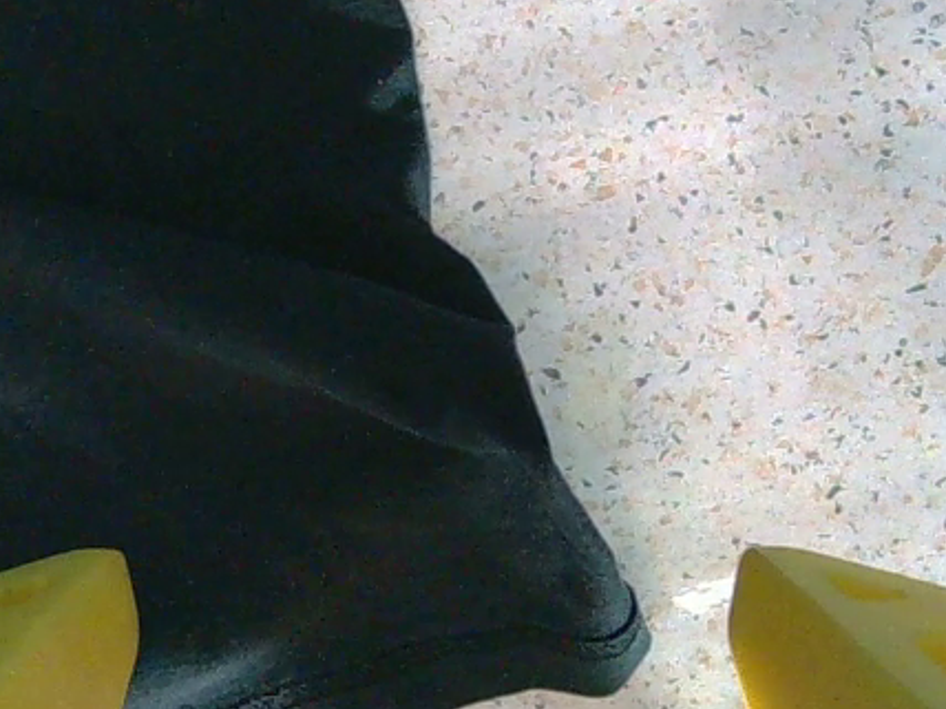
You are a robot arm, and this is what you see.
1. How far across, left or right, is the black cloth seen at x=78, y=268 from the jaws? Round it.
left by 3 inches
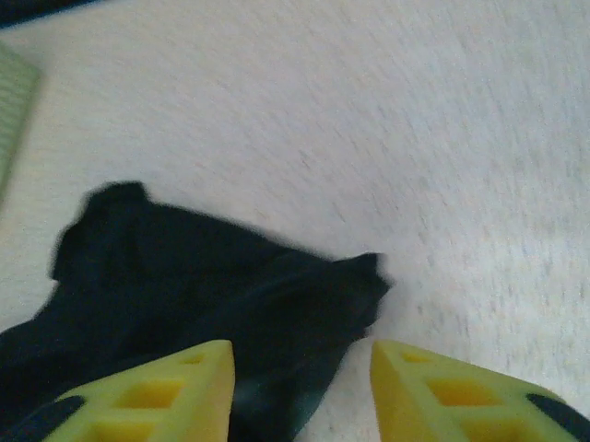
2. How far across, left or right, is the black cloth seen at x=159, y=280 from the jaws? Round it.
left by 5 inches
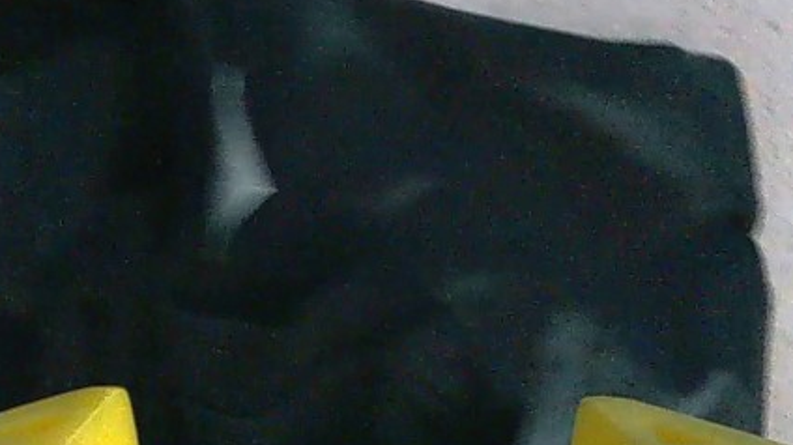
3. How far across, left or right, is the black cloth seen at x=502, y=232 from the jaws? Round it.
right by 2 inches
